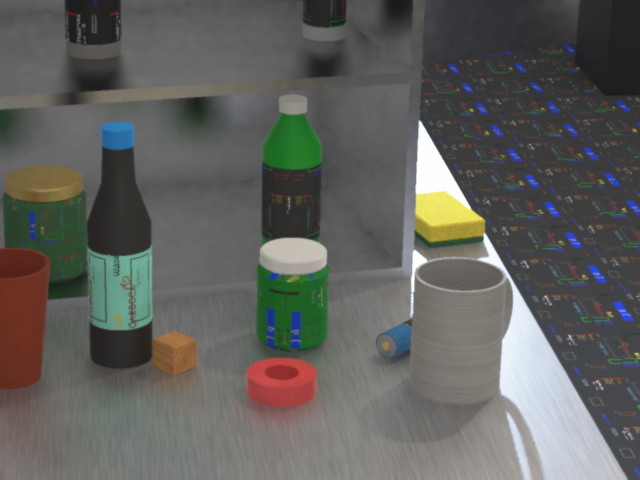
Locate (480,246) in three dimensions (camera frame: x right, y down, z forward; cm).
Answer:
(18.0, 0.7, 206.6)

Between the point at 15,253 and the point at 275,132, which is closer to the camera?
the point at 15,253

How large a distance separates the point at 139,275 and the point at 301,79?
283 mm

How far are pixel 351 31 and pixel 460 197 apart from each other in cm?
28.8

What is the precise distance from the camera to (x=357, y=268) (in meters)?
1.963

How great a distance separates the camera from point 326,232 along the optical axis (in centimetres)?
206.1

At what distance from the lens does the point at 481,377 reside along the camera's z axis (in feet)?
5.534

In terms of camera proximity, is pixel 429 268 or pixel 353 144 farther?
pixel 353 144

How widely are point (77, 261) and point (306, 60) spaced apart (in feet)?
1.041

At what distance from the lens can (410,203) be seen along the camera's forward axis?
1944 millimetres

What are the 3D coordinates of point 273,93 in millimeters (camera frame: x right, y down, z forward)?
(-55, -175, 2192)

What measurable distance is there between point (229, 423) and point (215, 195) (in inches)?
22.34

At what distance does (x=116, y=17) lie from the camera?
1.907 meters

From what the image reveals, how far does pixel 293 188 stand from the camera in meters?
1.957

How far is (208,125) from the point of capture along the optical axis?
7.160 ft

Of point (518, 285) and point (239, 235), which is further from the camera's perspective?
point (518, 285)

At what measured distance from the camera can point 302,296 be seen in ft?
5.790
